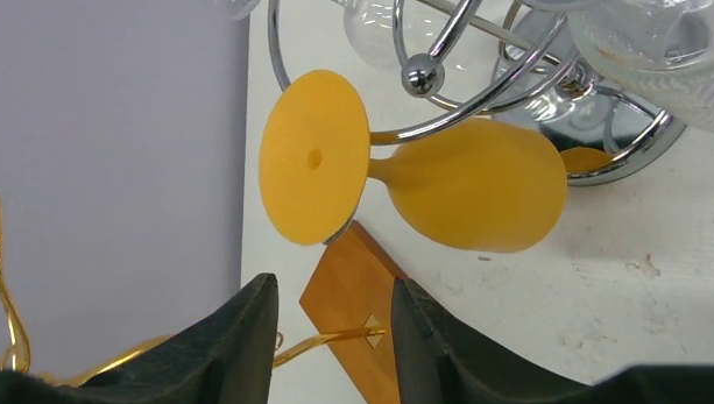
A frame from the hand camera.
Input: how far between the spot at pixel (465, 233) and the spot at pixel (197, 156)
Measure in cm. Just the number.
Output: 50.6
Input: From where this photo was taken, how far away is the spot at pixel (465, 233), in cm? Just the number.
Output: 28.1
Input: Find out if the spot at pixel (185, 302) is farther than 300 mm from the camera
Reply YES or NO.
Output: YES.
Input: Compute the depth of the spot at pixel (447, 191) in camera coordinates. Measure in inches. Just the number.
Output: 10.4
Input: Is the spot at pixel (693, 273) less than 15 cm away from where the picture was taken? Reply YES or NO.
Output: NO.
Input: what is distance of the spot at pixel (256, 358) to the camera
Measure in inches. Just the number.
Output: 4.1
